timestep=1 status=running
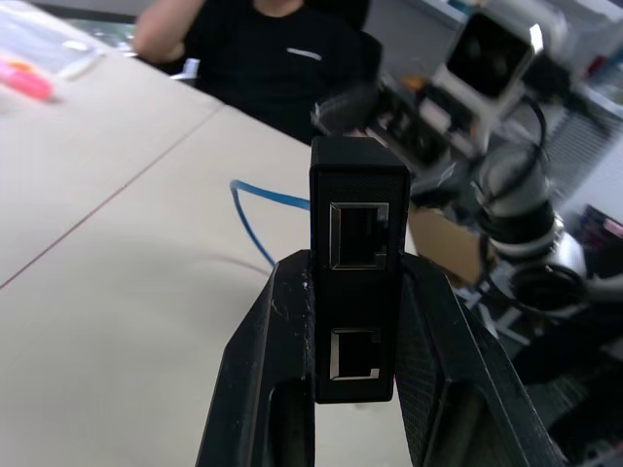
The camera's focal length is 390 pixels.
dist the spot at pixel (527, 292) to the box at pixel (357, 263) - 327 mm
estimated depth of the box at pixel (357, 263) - 83 mm
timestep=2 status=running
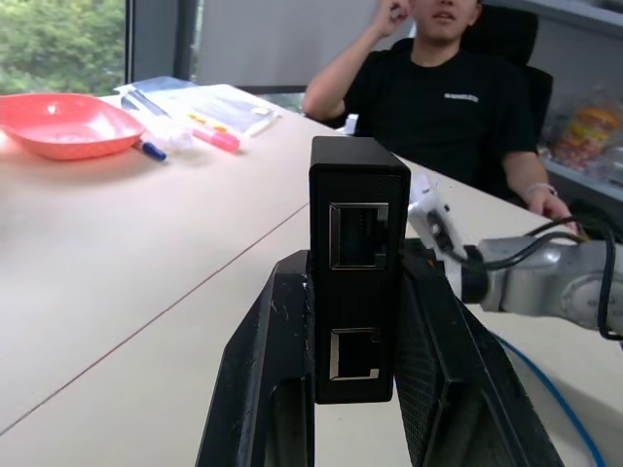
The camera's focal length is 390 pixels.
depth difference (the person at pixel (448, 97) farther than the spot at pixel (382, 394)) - 864 mm
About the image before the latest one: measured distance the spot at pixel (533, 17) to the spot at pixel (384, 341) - 190 mm
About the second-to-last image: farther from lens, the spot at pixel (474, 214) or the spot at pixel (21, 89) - the spot at pixel (21, 89)
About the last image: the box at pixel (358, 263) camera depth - 81 mm
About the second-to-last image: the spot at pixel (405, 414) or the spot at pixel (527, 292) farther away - the spot at pixel (527, 292)
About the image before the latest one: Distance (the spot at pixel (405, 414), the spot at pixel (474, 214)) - 281 mm
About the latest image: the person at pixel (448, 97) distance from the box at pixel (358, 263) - 998 mm
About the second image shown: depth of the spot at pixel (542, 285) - 274 mm
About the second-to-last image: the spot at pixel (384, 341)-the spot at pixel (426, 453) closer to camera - the spot at pixel (426, 453)
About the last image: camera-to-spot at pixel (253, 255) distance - 354 mm
